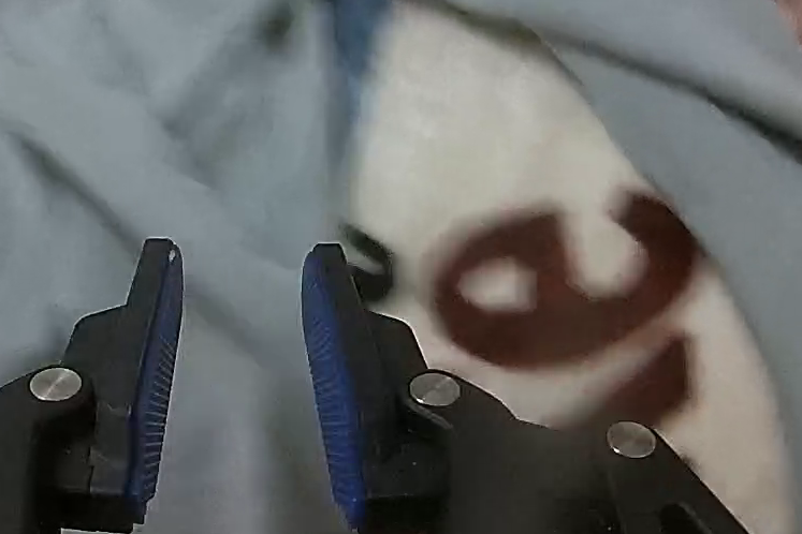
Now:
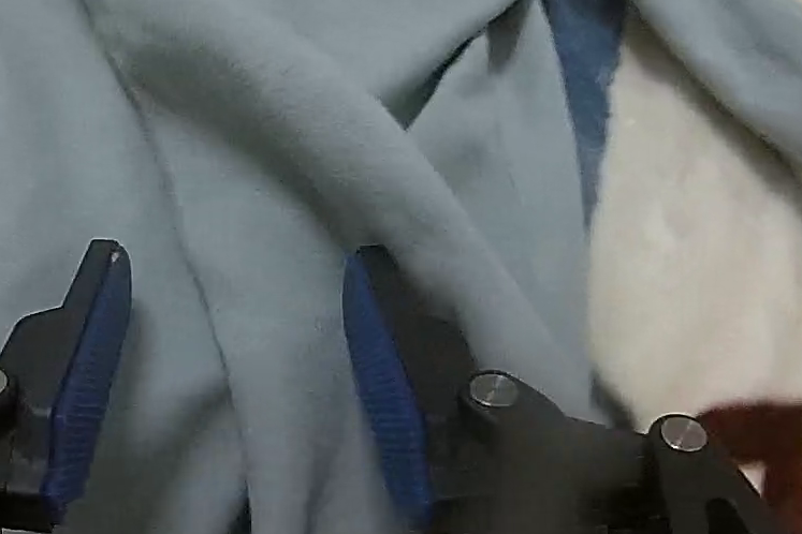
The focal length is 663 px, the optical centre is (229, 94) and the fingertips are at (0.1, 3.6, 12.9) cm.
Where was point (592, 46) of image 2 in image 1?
[365, 8]
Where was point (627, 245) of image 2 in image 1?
[387, 143]
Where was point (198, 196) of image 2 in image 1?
[77, 230]
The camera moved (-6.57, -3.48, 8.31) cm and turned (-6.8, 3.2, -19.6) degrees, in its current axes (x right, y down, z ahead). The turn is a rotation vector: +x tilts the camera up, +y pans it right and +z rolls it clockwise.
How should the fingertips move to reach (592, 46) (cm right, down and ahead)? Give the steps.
Match in image 1: (365, 8)
Lens distortion: too large to triangulate
Estimated depth ≈ 20.5 cm
Right of the camera ≈ 12.6 cm
Down from the camera ≈ -1.7 cm
From the fingertips = (right, down, depth) - fingertips = (12.6, -1.7, 20.5) - (0.1, 3.6, 12.9) = (12.5, -5.3, 7.6) cm
If I closed now, would that point be between the fingertips? no
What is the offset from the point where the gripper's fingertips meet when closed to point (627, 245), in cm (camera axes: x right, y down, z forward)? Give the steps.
Match in image 1: (387, 143)
Lens distortion: too large to triangulate
Estimated depth ≈ 14.7 cm
Right of the camera ≈ 10.4 cm
Down from the camera ≈ 3.9 cm
From the fingertips = (right, down, depth) - fingertips = (10.4, 3.9, 14.7) - (0.1, 3.6, 12.9) = (10.3, 0.3, 1.8) cm
If I closed now, would that point be between the fingertips? no
